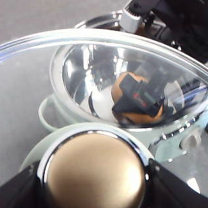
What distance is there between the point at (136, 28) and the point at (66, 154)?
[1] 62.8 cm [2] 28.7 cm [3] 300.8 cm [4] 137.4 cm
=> 2
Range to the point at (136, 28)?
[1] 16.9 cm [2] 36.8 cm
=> 2
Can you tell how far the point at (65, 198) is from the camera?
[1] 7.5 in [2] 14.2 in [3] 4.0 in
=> 3
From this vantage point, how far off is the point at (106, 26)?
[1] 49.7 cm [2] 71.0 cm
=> 1
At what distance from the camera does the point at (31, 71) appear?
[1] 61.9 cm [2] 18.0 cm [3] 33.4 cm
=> 1
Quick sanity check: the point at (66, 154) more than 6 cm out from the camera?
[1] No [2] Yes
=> 2
